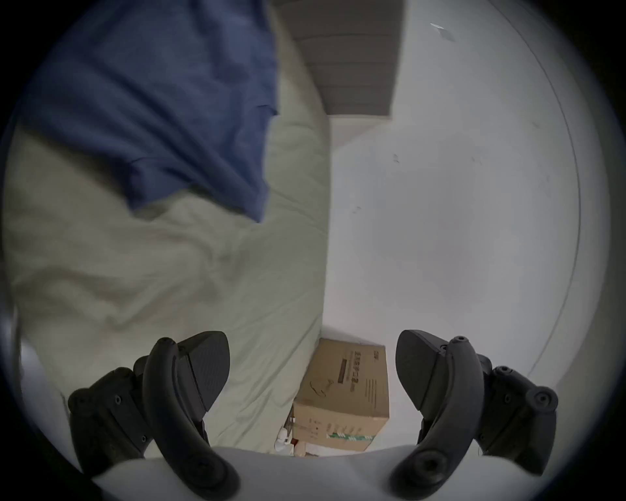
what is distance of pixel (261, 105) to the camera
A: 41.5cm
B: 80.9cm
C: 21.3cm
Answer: C: 21.3cm
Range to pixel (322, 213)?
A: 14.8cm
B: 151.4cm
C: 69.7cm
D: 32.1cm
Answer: C: 69.7cm
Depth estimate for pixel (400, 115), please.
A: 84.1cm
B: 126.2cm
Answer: A: 84.1cm
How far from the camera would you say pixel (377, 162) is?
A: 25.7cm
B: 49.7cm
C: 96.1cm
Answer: C: 96.1cm
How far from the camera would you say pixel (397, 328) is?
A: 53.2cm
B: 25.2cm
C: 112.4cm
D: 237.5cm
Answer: C: 112.4cm
